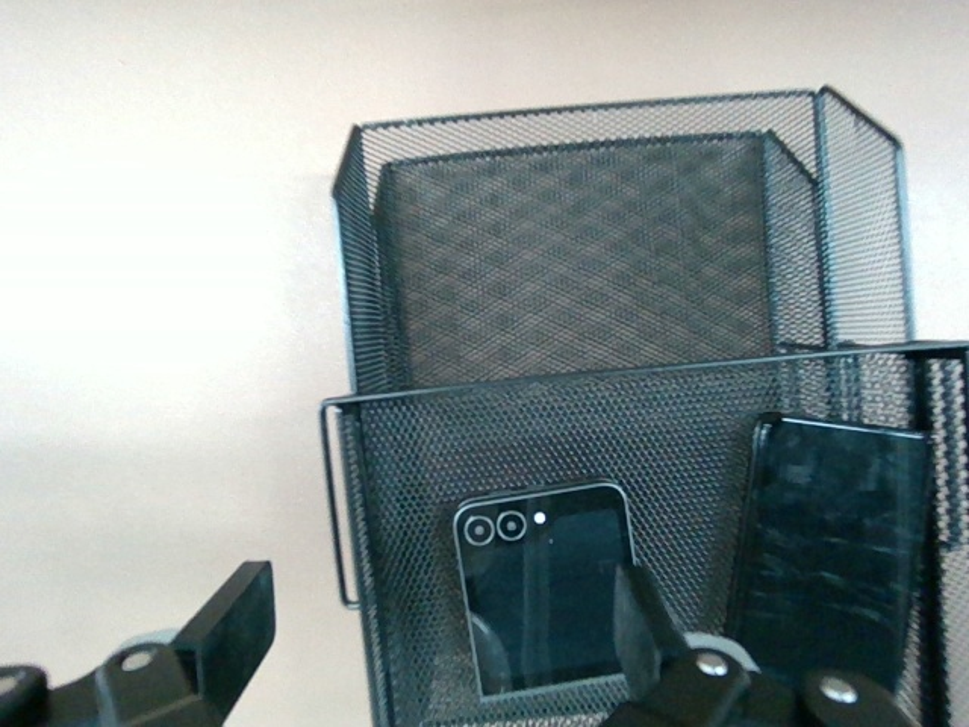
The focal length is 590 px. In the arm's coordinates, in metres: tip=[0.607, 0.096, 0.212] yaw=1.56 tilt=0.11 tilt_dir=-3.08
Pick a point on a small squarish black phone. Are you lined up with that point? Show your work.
Small squarish black phone: pixel (545, 591)
Spot straight below the gripper: (462, 507)
Offset right in the image ~ 0.034 m
Offset up in the image ~ -0.037 m
Image right, in the arm's axes = (cos(yaw), sin(yaw)) = (cos(1.56), sin(1.56)) = (0.011, 1.000)
Image up, in the arm's axes = (-sin(yaw), cos(yaw)) = (-1.000, 0.011)
Move = offset right * image right + offset up * image up = 0.034 * (0.011, 1.000) + (-0.037) * (-1.000, 0.011) = (0.037, 0.034) m
Target = tip + move = (0.607, 0.096) + (0.037, 0.034) = (0.644, 0.130) m
Length of the move = sqrt(0.037**2 + 0.034**2) = 0.050 m
Lined up (within 0.02 m)? 0.050 >= 0.02, so no
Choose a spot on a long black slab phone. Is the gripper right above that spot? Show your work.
Long black slab phone: pixel (830, 538)
Spot straight below the gripper: (462, 507)
Offset right in the image ~ 0.152 m
Offset up in the image ~ -0.015 m
Image right, in the arm's axes = (cos(yaw), sin(yaw)) = (cos(1.56), sin(1.56)) = (0.011, 1.000)
Image up, in the arm's axes = (-sin(yaw), cos(yaw)) = (-1.000, 0.011)
Move = offset right * image right + offset up * image up = 0.152 * (0.011, 1.000) + (-0.015) * (-1.000, 0.011) = (0.017, 0.152) m
Target = tip + move = (0.607, 0.096) + (0.017, 0.152) = (0.624, 0.248) m
Length of the move = sqrt(0.017**2 + 0.152**2) = 0.153 m
Lined up (within 0.02 m)? 0.153 >= 0.02, so no
